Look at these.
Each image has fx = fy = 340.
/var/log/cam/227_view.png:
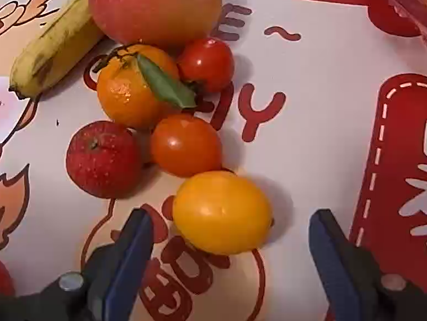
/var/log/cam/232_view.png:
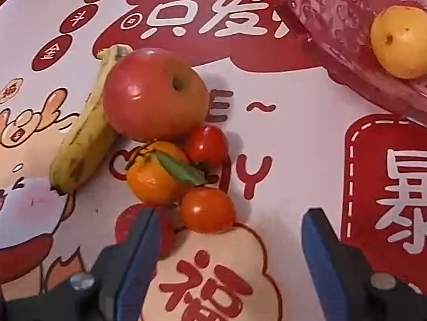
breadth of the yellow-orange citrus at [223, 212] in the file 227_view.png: 1.4 inches
